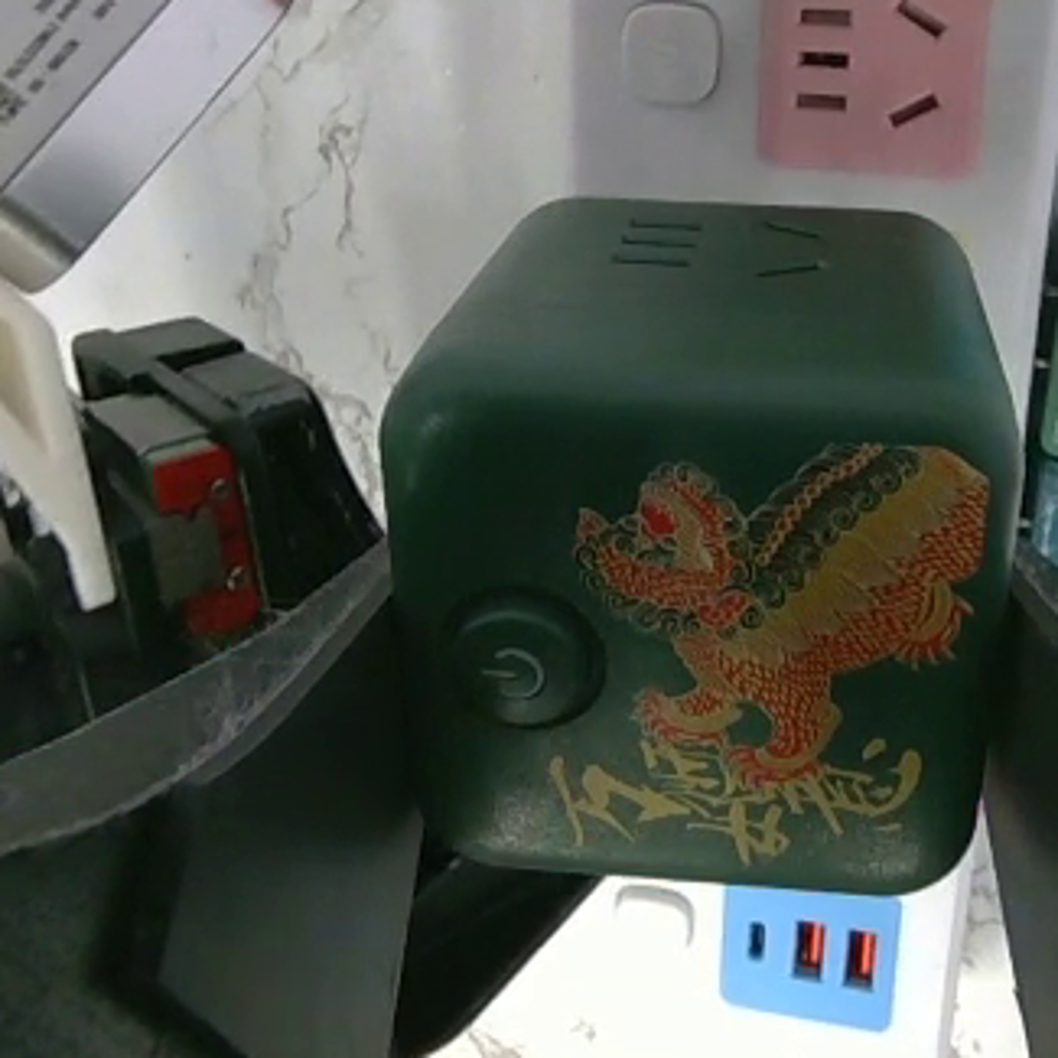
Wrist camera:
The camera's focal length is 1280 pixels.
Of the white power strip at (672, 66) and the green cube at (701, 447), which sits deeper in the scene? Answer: Between the white power strip at (672, 66) and the green cube at (701, 447), the object deeper in the scene is the white power strip.
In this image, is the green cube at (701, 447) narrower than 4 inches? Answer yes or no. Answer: yes
